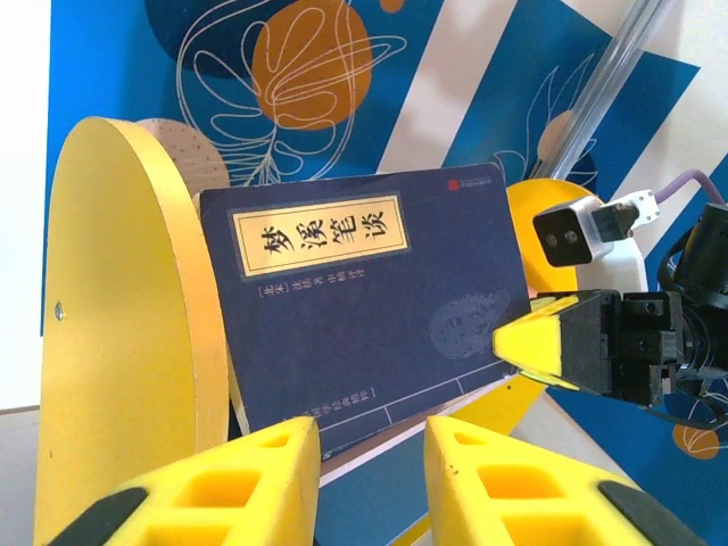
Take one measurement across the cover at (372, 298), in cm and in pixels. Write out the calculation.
Physical size ≈ 13.2 cm
Edges: (350, 178), (396, 423)
Size in pixels = √((396 − 350)² + (423 − 178)²) = 249 px
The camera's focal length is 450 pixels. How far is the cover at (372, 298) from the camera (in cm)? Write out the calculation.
Distance = focal length × physical size ÷ size in pixels = 450 × 13.2 ÷ 249 = 23.9 cm
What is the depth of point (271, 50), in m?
0.51
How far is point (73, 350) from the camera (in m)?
0.25
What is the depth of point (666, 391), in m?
0.26
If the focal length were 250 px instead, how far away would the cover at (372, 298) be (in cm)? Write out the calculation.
Distance = focal length × physical size ÷ size in pixels = 250 × 13.2 ÷ 249 = 13.3 cm
